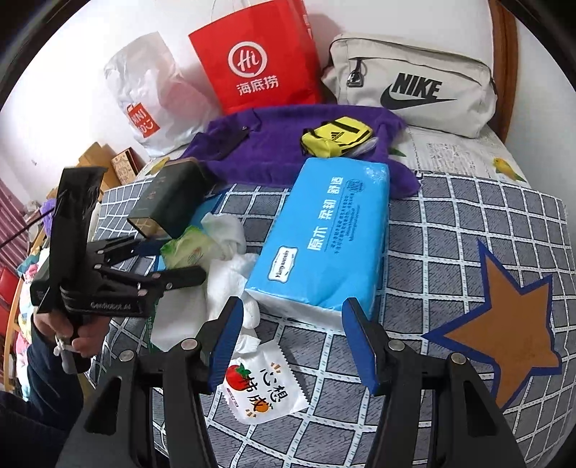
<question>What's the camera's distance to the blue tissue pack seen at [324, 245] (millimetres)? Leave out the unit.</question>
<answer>154</answer>
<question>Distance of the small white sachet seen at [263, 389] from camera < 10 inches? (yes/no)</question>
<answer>Yes.</answer>
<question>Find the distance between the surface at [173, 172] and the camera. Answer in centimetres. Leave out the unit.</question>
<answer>28.1</answer>
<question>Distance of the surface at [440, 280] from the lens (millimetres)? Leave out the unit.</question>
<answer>172</answer>
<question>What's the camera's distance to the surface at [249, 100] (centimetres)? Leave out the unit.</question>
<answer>40.7</answer>
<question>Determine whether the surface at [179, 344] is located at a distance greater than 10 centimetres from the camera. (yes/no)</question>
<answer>No.</answer>
